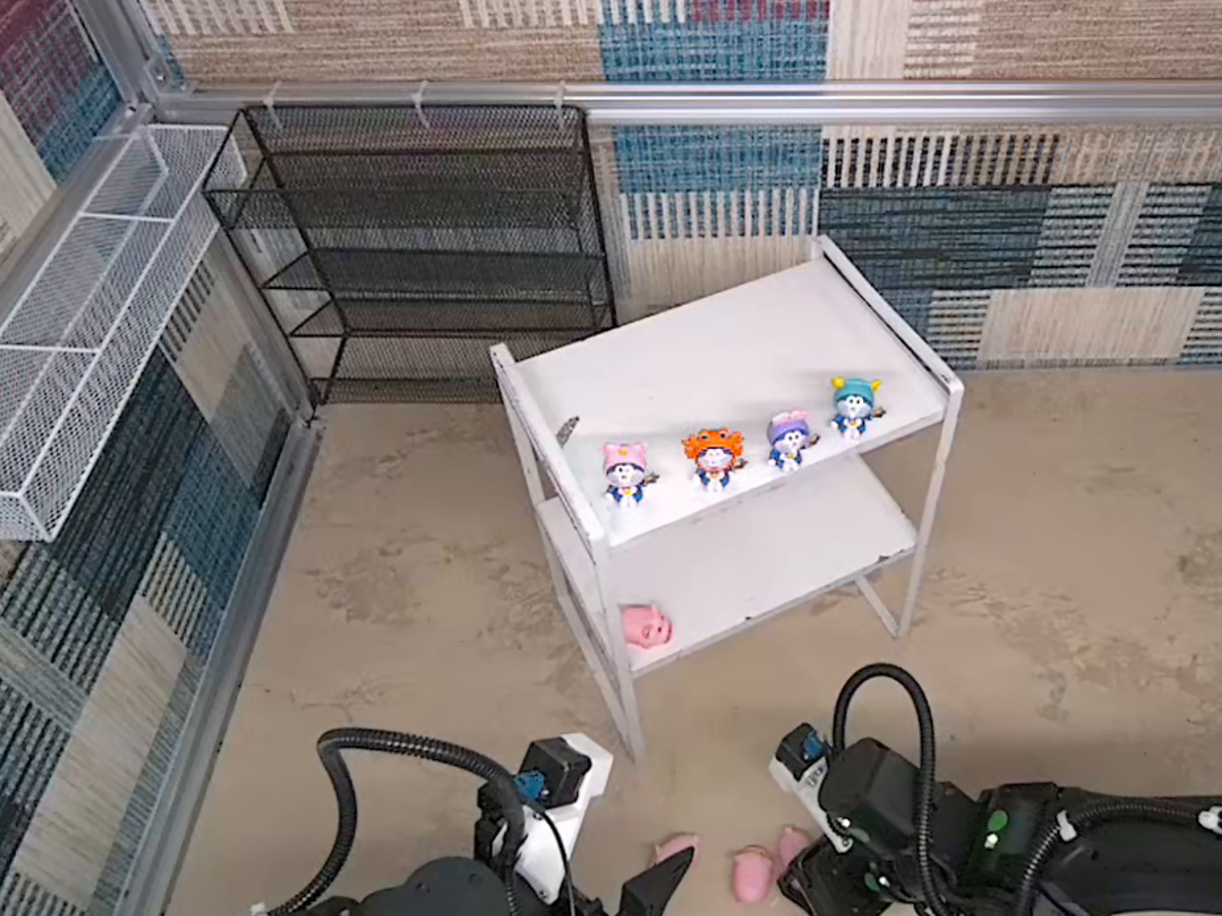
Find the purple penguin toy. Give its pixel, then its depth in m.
(788, 433), 0.683 m
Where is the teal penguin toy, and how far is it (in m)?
(854, 400), 0.701 m
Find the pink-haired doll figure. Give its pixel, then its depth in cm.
(624, 474), 66.6 cm
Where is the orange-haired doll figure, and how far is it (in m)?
(714, 453), 0.671 m
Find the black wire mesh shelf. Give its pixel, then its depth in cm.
(393, 248), 111.9 cm
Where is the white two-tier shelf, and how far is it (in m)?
(719, 456), 0.672 m
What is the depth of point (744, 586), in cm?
84.8
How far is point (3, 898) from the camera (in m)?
0.765
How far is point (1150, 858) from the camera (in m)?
0.542
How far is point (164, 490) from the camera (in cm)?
98.4
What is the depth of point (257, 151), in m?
0.963
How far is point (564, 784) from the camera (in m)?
0.565
